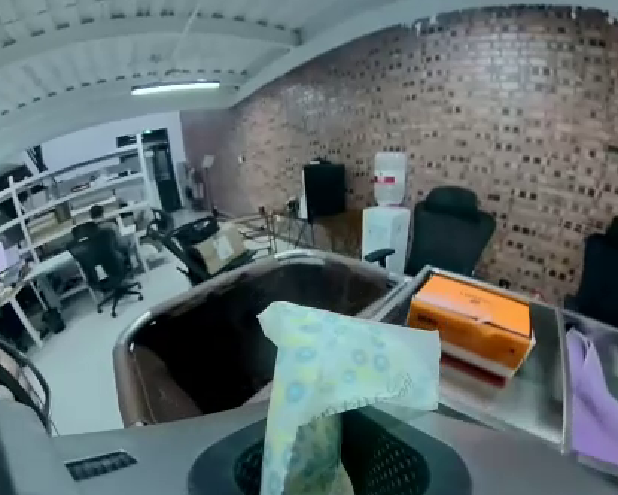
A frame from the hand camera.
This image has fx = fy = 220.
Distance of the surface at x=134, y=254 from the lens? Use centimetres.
404.9 centimetres
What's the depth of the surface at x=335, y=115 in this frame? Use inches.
127.8 inches
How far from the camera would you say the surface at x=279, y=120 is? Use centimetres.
438.5 centimetres
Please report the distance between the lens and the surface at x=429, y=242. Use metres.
1.686 metres
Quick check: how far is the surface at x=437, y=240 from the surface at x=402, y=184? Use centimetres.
103.1 centimetres
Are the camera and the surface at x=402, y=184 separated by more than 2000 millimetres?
yes
